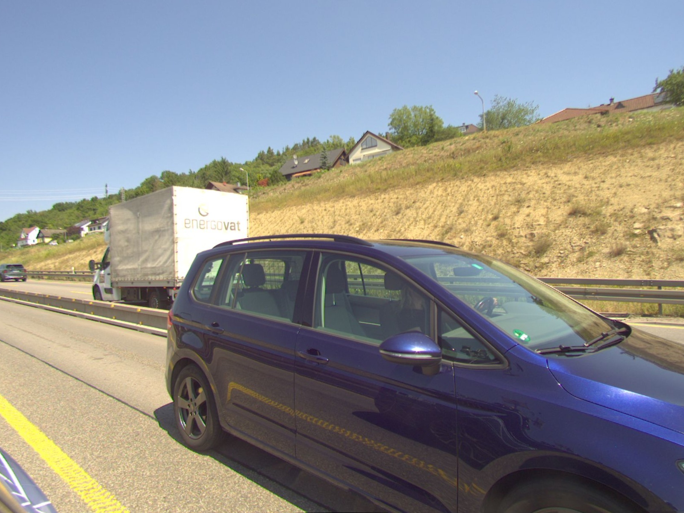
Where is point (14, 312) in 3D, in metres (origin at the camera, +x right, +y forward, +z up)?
(-10.59, 13.91, -1.77)

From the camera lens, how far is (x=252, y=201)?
11.6 meters

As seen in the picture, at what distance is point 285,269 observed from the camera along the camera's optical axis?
2.83 meters

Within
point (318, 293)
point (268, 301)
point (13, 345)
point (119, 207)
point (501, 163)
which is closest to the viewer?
point (318, 293)

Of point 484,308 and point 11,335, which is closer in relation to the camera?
point 484,308

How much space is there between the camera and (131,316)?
9.70m

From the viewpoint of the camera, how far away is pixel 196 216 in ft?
33.9

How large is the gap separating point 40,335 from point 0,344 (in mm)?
1066

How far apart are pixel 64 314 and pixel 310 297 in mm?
11801

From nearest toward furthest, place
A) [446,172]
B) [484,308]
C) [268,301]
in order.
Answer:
[484,308] < [268,301] < [446,172]

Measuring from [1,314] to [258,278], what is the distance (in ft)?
42.9

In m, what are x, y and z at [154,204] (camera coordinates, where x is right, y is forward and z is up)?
(-5.01, 11.45, 1.36)

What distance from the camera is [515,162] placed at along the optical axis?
79.9ft

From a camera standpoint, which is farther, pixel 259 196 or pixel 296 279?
pixel 259 196

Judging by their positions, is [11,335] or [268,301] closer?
[268,301]

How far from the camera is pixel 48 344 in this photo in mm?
8129

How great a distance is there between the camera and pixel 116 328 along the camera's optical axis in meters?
9.98

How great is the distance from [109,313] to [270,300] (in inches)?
301

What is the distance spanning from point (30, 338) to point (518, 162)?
2363 cm

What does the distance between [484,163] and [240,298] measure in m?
24.5

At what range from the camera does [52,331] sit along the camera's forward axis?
9745mm

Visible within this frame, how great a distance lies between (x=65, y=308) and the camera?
1295cm

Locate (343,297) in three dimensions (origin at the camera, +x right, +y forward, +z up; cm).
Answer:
(2, 404, -38)
